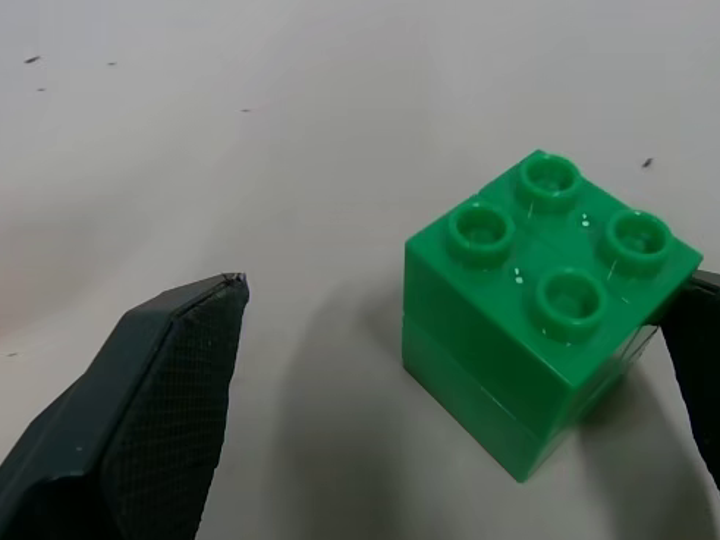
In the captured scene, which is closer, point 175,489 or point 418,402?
point 175,489

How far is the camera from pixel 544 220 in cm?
8.8

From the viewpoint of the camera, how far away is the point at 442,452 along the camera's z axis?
0.336 feet

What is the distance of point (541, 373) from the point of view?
0.076 meters

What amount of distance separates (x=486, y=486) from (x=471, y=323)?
33mm

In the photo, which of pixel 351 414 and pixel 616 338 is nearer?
pixel 616 338

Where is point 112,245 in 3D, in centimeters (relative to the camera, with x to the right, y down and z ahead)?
(-5.5, -0.5, 13.2)

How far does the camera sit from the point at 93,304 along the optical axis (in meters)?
0.123

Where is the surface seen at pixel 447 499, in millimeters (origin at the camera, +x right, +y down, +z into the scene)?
(15, 39, 98)

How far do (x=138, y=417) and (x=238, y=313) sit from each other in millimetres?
35

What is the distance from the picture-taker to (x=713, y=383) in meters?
0.081

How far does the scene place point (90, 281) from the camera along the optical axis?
0.415 ft

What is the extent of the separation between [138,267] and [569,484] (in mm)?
97

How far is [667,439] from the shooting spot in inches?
3.92

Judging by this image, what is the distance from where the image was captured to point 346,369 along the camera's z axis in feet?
0.366

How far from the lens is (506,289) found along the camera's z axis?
8.2 cm

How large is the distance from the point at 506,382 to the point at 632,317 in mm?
21

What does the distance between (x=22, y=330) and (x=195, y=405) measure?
6.4cm

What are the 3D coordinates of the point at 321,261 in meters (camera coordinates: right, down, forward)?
(-0.008, -0.002, 0.126)

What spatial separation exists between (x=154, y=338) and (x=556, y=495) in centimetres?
7.1

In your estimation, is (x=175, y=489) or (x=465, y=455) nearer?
(x=175, y=489)
